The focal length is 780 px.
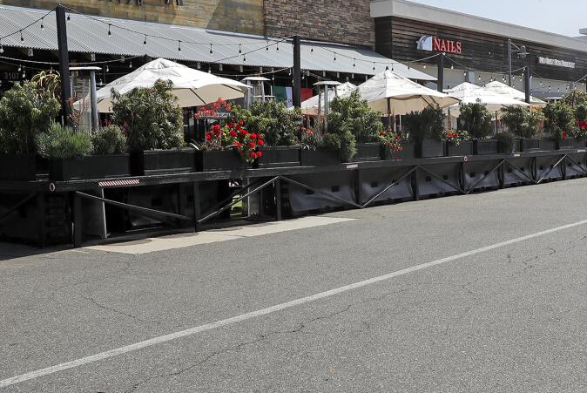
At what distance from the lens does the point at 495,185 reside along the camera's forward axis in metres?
19.2

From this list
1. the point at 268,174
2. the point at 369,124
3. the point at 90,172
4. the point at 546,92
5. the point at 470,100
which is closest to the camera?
the point at 90,172

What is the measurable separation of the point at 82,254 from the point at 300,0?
2079 centimetres

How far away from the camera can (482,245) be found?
944 cm

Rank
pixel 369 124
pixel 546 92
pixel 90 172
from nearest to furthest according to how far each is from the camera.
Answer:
pixel 90 172 < pixel 369 124 < pixel 546 92

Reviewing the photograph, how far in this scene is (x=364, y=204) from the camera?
1496cm

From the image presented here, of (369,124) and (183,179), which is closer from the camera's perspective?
(183,179)

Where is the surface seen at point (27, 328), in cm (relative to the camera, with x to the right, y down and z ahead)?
(-197, 98, 586)

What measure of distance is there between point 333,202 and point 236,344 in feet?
30.4

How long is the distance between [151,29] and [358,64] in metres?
8.54

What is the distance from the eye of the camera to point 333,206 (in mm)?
14427

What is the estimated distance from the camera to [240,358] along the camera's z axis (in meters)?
4.92

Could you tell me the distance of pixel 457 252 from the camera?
8.96m

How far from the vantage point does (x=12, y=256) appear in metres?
9.52

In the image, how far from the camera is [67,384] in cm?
451

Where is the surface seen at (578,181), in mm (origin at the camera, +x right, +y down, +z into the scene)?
(7738, -404, 20944)

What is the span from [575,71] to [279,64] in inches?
1144

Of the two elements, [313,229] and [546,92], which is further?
[546,92]

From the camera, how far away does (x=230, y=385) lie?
14.4ft

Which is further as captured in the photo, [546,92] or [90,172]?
[546,92]

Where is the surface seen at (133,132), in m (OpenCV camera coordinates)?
(-2.29, -0.91, 11.22)

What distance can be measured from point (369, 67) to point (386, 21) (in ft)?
14.2

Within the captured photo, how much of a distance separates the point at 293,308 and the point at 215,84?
30.4ft
